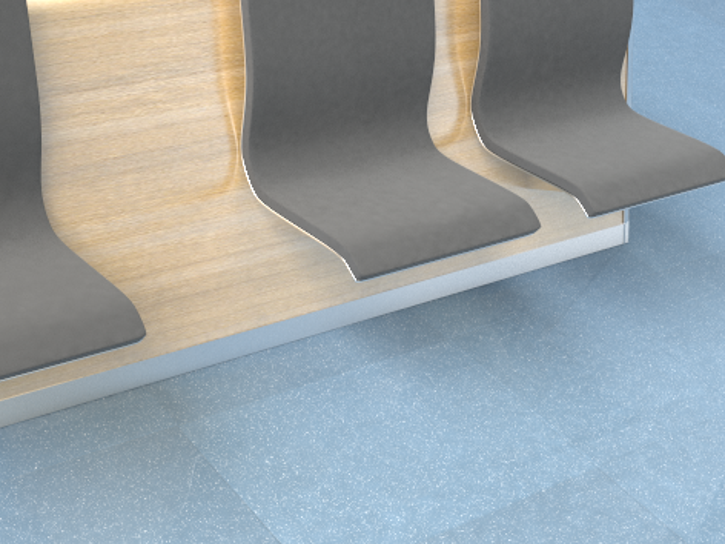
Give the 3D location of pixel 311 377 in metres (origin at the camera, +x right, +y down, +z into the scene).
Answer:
(-0.11, 0.23, 2.95)

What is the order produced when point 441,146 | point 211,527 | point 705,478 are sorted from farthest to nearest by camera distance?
1. point 441,146
2. point 705,478
3. point 211,527

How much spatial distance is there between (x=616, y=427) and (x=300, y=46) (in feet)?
3.52

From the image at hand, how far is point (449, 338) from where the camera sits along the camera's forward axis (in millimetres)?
3174

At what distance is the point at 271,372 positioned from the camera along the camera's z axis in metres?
2.94

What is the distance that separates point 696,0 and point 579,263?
2287 millimetres

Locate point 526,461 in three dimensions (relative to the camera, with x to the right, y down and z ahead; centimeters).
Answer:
(34, 40, 284)

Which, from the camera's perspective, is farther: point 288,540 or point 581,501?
point 581,501

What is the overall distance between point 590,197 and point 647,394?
48cm

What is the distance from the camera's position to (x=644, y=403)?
310 centimetres

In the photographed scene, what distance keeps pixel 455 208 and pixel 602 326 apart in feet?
2.24

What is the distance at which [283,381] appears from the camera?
2.92 meters

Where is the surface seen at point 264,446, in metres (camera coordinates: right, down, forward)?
(-0.20, 0.35, 2.73)

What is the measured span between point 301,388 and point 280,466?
266 millimetres

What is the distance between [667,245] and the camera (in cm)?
374

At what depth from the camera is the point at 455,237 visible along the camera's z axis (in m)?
2.77

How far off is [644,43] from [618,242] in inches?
59.9

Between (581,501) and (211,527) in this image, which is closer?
(211,527)

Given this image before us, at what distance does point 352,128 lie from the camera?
299 cm

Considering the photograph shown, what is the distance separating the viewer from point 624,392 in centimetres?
312

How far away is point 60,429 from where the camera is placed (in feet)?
8.73

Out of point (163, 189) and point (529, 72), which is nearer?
point (163, 189)

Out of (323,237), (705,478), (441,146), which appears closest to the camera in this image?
(323,237)
